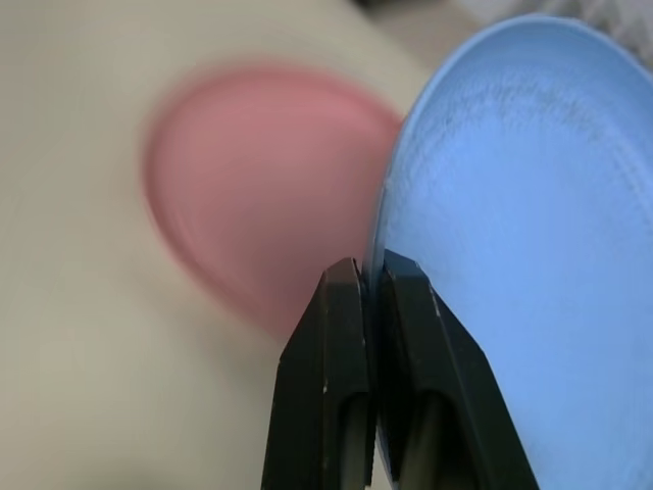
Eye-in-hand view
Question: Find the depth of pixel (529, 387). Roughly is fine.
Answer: about 5 inches

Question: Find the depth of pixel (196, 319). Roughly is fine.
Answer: about 8 inches

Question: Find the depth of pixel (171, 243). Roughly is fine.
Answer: about 8 inches

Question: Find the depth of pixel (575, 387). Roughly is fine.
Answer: about 6 inches

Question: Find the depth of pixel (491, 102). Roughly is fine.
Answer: about 5 inches

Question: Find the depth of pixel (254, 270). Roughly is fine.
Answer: about 9 inches

